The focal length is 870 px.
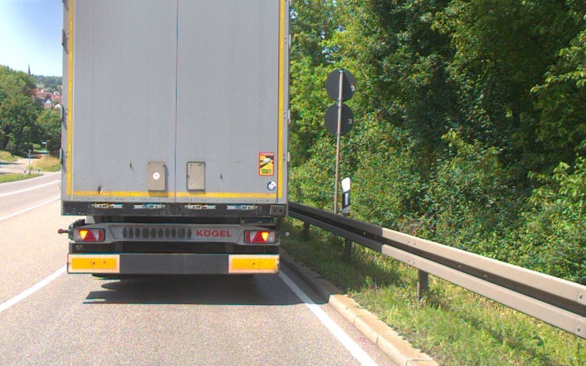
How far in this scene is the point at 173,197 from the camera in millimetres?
9637

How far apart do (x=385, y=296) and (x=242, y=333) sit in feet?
7.06

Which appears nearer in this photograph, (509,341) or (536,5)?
(509,341)

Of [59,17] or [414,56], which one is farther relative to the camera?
[414,56]

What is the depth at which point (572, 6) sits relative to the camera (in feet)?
37.9

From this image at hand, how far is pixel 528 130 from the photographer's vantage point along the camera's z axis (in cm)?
1508

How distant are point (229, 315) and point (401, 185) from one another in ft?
33.4

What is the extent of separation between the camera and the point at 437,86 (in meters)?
17.3

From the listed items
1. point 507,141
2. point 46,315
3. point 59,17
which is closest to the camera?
point 46,315

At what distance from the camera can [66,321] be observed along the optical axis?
28.0 ft

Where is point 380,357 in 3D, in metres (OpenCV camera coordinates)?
(0.72, 1.37, 7.33)

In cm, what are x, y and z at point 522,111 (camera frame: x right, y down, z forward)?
(380, -113, 1493)

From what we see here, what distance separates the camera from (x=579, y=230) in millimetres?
10687

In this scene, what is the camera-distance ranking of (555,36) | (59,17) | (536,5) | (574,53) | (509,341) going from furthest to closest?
1. (555,36)
2. (536,5)
3. (574,53)
4. (59,17)
5. (509,341)

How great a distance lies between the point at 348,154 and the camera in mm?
23840

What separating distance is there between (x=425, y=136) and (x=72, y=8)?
9.79 metres

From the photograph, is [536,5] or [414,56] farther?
[414,56]

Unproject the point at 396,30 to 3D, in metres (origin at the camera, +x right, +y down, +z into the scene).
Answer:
(2.02, -2.85, 17.35)

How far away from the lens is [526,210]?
46.1 ft

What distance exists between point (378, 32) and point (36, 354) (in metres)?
13.5

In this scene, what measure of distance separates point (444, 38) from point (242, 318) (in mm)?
9167

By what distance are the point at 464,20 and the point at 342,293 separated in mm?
7189

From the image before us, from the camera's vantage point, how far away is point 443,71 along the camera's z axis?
17366 millimetres
